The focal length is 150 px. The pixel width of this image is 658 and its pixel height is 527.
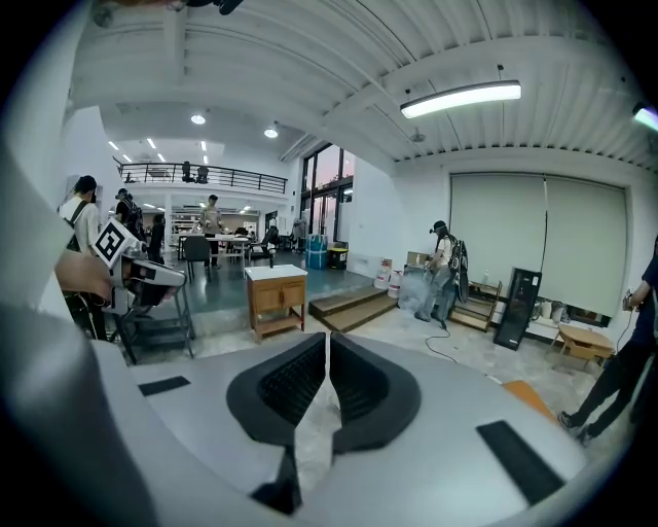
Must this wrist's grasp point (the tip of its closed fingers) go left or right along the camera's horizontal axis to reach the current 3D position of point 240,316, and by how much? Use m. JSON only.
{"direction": "left", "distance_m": 1.077}

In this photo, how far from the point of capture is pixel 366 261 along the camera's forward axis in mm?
3590

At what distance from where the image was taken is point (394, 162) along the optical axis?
2.909m

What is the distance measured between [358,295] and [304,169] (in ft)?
21.248

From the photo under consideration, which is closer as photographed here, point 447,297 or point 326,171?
point 447,297

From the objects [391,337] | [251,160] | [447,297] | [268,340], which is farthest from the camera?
[251,160]

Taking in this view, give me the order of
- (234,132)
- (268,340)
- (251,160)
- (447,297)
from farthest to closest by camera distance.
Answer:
(251,160), (234,132), (447,297), (268,340)

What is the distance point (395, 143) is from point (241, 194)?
6.459 meters

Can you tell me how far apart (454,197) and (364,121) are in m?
2.040

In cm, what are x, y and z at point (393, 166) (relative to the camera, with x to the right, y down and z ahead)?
(135.4, -201.7, 291.7)

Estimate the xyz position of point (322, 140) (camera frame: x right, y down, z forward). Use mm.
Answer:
(-288, -4460, 4971)

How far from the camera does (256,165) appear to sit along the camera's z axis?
6329mm

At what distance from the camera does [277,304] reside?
1550 mm

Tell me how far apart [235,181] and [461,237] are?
8.106 m

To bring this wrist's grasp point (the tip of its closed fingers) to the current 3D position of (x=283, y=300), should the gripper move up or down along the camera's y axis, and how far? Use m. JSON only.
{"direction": "down", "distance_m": 0.366}

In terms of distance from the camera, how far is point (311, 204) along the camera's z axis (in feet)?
20.011

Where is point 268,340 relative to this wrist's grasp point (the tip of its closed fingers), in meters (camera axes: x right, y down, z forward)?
(-0.688, 0.854, 1.486)

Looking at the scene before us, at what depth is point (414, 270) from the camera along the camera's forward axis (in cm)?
235.7

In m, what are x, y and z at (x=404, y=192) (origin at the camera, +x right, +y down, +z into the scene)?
(1.555, -1.405, 2.930)

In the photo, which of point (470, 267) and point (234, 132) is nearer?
point (470, 267)

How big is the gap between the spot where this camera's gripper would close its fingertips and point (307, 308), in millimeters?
2289

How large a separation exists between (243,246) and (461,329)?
388.3cm

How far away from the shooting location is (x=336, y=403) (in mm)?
909

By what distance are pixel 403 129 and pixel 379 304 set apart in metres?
2.816

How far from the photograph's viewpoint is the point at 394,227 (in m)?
3.166

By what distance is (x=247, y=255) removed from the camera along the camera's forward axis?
2.803 m

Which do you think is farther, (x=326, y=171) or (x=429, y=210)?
(x=326, y=171)
